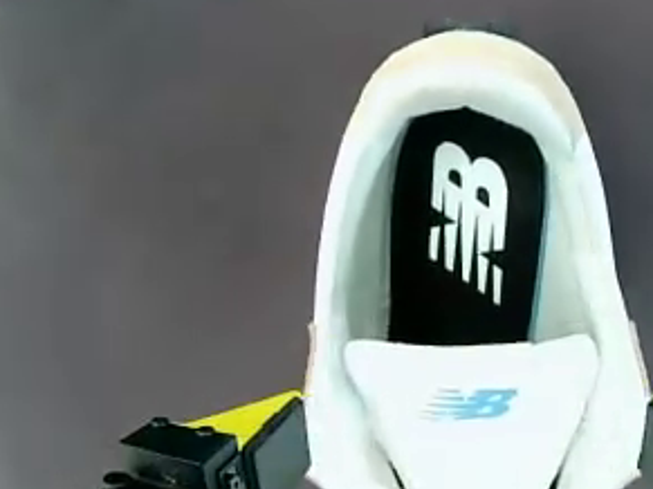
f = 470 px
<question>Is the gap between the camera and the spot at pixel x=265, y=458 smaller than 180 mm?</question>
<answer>Yes</answer>
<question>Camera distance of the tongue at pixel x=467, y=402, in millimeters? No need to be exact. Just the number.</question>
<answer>124</answer>
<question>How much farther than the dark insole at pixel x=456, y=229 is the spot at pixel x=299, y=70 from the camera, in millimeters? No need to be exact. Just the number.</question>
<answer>55</answer>
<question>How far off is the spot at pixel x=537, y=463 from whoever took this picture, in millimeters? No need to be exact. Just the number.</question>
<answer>129</answer>
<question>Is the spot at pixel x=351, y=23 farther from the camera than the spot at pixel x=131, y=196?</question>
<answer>No</answer>
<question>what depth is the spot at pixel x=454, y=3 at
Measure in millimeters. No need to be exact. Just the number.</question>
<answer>197</answer>
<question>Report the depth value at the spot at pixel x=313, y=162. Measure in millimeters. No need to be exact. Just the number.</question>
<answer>226</answer>
